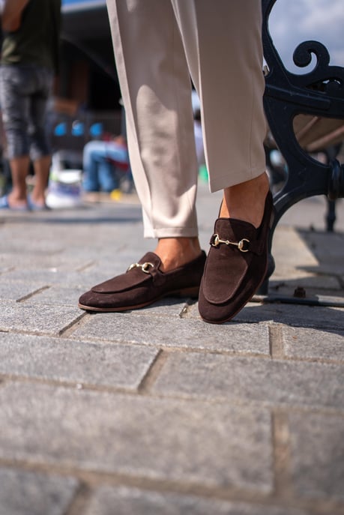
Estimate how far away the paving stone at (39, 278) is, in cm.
168.0
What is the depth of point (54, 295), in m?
1.408
